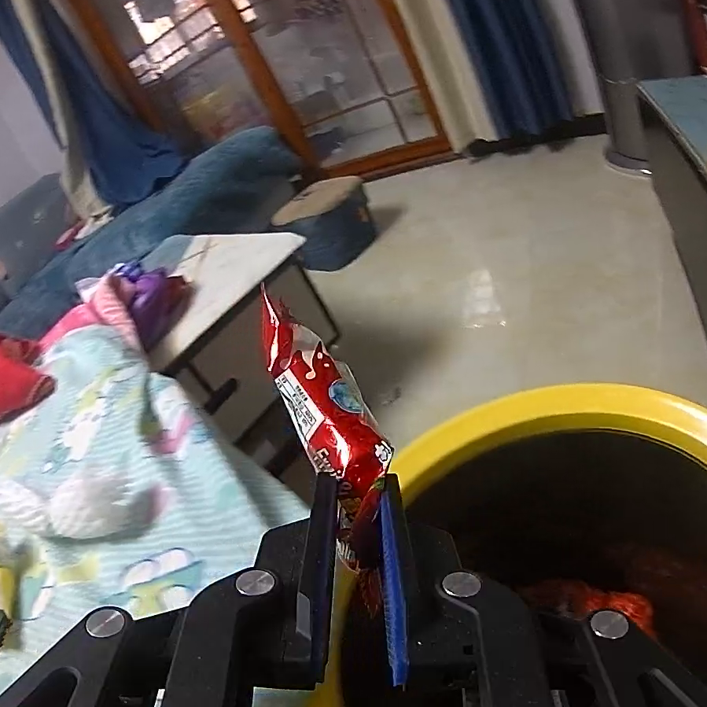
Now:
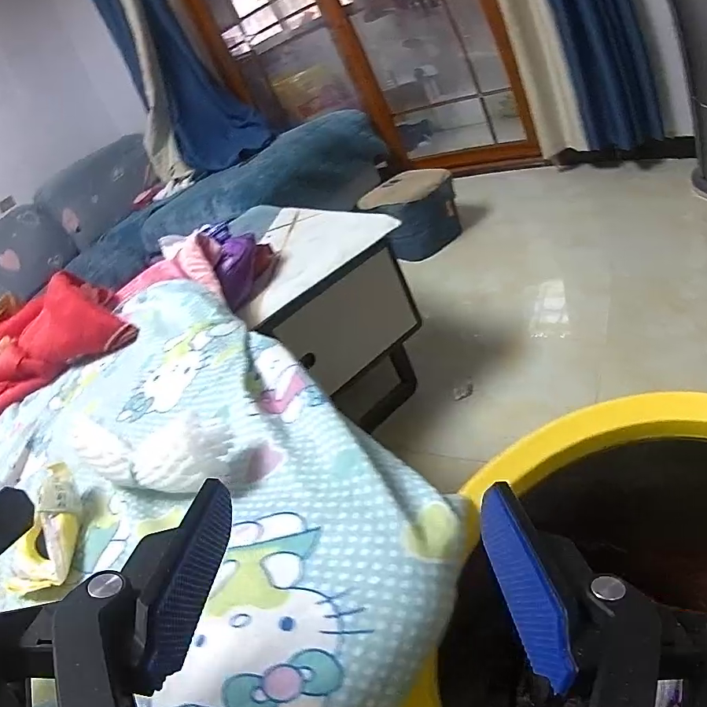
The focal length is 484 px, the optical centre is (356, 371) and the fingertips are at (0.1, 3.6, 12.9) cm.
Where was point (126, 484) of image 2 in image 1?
[45, 534]
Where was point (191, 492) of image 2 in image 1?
[96, 538]
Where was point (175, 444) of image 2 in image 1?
[76, 495]
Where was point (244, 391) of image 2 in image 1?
[140, 435]
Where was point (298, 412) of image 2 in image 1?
[187, 450]
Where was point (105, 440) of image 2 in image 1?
[24, 495]
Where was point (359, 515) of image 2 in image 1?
[236, 545]
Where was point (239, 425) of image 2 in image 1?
[136, 468]
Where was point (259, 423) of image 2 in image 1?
[152, 465]
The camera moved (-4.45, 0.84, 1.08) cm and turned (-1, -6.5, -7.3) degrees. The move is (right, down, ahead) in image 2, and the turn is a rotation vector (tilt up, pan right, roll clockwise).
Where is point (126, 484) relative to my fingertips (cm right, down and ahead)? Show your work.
Same point in image 1: (45, 534)
Lens distortion: too large to triangulate
Depth by eye ≈ 28.2 cm
Right of the camera ≈ -14.9 cm
Down from the camera ≈ 7.3 cm
Offset = (right, down, depth) - fingertips = (-14.9, 7.3, 28.2) - (0.1, 3.6, 12.9) = (-15.0, 3.7, 15.3) cm
Between the fingers? no
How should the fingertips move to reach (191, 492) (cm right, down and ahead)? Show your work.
Same point in image 1: (96, 538)
Lens distortion: too large to triangulate
Depth by eye ≈ 25.9 cm
Right of the camera ≈ -9.4 cm
Down from the camera ≈ 6.9 cm
Offset = (right, down, depth) - fingertips = (-9.4, 6.9, 25.9) - (0.1, 3.6, 12.9) = (-9.5, 3.3, 13.0) cm
Between the fingers? no
